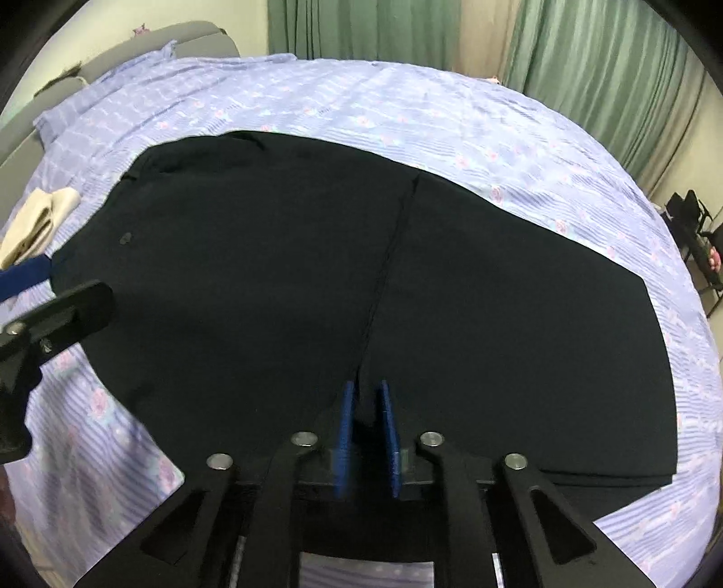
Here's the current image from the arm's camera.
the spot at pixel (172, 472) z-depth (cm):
10.3
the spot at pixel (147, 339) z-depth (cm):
13.4
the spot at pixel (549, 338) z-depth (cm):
15.6
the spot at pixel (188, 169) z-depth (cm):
21.9
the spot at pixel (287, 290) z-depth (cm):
15.5
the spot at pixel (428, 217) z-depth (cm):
19.0
